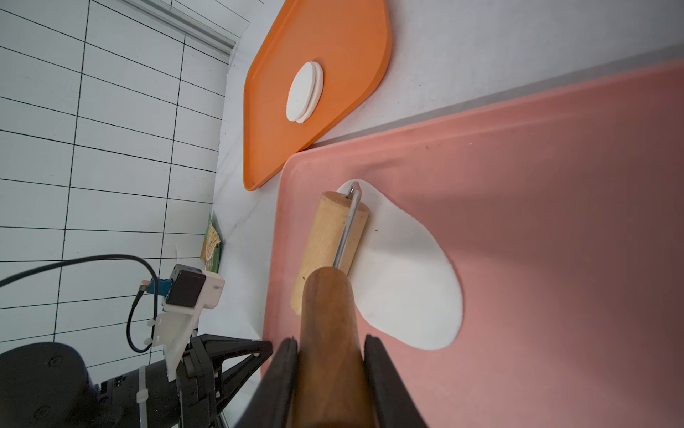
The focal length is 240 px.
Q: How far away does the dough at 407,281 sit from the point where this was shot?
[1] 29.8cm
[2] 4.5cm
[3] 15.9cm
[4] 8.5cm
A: [3] 15.9cm
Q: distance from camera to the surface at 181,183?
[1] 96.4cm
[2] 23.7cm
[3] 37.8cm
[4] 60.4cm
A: [4] 60.4cm
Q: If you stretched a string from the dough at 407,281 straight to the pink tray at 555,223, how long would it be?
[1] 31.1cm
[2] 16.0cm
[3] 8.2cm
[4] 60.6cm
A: [3] 8.2cm
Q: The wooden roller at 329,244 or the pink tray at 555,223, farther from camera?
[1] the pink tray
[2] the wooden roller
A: [2] the wooden roller
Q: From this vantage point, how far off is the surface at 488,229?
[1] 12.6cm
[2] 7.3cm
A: [1] 12.6cm
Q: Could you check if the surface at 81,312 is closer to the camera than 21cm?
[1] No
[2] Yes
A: [1] No
